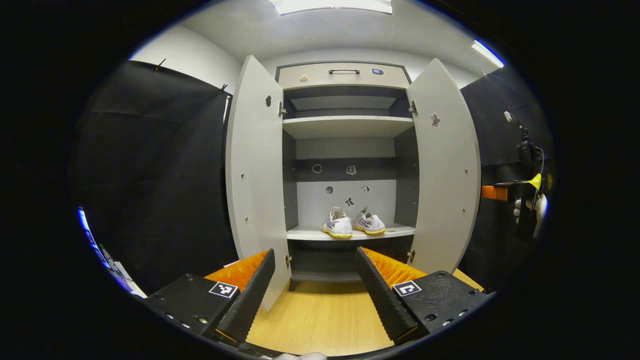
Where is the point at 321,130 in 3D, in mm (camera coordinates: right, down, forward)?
(9, -241, 615)

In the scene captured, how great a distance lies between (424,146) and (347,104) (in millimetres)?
425

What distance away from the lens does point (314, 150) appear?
0.766 meters

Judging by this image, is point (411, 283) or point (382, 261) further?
point (382, 261)

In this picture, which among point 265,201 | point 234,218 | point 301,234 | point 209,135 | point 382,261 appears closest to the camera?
point 382,261

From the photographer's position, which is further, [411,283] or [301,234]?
[301,234]

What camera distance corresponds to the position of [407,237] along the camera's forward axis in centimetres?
55.2

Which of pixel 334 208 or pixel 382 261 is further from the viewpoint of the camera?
pixel 334 208

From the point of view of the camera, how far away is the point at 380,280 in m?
0.085

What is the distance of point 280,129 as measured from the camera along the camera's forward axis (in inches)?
19.52

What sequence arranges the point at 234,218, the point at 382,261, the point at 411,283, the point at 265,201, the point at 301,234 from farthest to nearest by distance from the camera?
the point at 301,234 → the point at 265,201 → the point at 234,218 → the point at 382,261 → the point at 411,283

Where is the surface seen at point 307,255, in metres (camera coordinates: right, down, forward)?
(-0.060, 0.420, 0.739)

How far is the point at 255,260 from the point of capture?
119mm

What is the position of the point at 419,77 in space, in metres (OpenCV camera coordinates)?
(0.327, -0.391, 0.331)

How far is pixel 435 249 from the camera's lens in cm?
34.9

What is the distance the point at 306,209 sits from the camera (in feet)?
2.592

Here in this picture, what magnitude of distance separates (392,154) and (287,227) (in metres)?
0.639

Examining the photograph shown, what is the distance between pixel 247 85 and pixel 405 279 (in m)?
0.443

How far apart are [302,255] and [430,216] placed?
0.626 m

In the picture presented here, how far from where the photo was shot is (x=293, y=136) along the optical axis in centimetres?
69.2

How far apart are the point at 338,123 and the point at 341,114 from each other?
26.5 centimetres

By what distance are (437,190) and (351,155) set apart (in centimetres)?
46.2

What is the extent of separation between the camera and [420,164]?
470 mm
